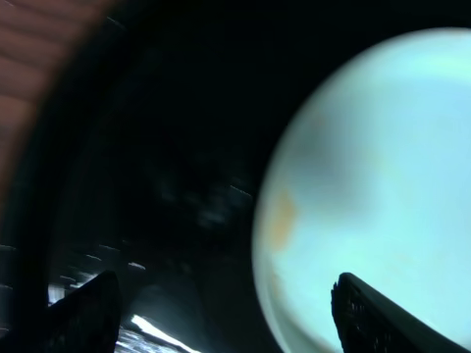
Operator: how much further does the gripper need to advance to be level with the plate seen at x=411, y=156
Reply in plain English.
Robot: Approx. 0.080 m.
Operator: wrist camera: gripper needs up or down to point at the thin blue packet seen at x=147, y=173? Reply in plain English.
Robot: I'd need a view that shows the thin blue packet, and this one doesn't.
